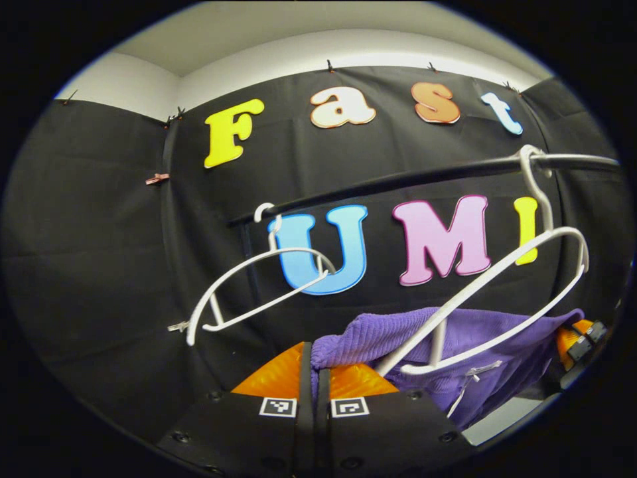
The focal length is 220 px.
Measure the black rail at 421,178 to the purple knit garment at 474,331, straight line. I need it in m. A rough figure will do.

About 0.17 m.

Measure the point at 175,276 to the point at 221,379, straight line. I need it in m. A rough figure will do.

About 0.64 m.

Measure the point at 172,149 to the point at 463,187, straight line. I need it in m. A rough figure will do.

About 1.23 m.

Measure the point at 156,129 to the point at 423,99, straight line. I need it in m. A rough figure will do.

About 1.20 m.

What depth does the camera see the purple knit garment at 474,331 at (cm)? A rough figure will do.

13 cm.

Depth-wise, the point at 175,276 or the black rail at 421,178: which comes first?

Should be the black rail at 421,178.

